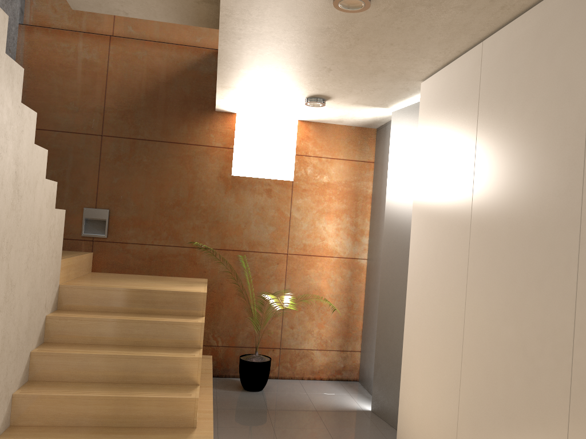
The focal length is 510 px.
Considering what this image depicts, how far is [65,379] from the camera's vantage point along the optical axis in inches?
125

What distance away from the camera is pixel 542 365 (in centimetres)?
202

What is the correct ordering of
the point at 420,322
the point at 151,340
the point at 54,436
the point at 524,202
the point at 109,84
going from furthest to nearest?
the point at 109,84 > the point at 151,340 > the point at 420,322 > the point at 54,436 > the point at 524,202

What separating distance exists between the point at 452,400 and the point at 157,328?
1.97 meters

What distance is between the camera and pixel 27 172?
2.85 m

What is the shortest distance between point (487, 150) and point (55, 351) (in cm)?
283

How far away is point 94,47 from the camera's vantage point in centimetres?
466

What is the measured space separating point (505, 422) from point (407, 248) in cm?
177

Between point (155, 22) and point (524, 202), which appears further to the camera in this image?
point (155, 22)

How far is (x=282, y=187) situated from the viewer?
4.93 meters

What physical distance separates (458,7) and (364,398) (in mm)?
3375

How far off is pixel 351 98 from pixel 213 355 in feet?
8.79

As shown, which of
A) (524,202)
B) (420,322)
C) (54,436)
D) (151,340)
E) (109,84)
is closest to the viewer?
(524,202)

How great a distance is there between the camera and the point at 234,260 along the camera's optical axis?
15.9 feet

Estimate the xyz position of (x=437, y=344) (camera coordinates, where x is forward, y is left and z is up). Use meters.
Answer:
(2.93, -0.83, -0.72)

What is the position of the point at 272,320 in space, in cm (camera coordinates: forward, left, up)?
(490, 20, -97)

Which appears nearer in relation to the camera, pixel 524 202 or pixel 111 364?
pixel 524 202

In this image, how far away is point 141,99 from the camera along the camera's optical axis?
4726 millimetres

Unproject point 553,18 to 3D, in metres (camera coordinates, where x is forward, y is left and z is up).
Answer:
(2.12, -1.09, 0.84)

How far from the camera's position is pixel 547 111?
83.1 inches

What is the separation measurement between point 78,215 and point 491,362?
12.2 feet

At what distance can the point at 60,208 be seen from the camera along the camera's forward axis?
181 inches

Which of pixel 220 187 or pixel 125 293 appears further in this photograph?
pixel 220 187
